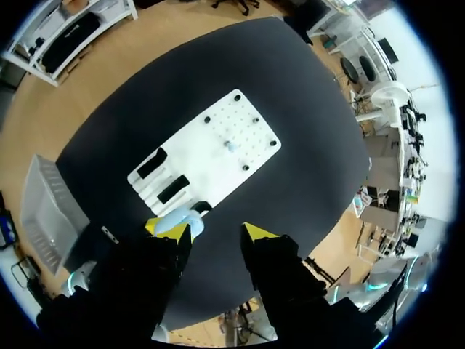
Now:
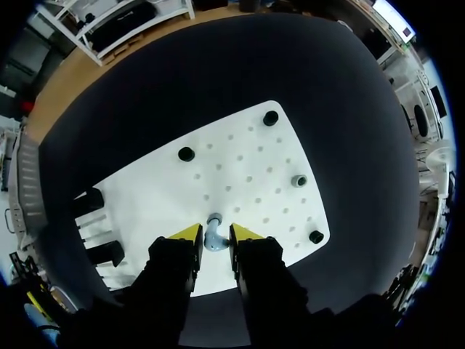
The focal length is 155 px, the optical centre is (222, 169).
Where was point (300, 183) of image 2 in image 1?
[256, 121]
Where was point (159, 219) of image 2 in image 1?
[201, 153]
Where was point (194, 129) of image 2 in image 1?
[204, 109]
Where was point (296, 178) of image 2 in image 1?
[254, 119]
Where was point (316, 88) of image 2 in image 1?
[255, 77]
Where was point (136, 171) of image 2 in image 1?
[181, 135]
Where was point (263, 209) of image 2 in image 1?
[244, 135]
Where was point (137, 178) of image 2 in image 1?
[183, 138]
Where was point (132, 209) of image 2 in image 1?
[184, 154]
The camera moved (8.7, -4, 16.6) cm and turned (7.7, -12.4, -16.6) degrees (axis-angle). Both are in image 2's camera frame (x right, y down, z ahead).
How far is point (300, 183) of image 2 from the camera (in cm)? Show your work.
In image 1: (256, 121)
Lens distortion: too large to triangulate
Estimated depth ≈ 12.1 cm
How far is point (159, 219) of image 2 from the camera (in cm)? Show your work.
In image 1: (201, 153)
Lens distortion: too large to triangulate
Estimated depth ≈ 13.1 cm
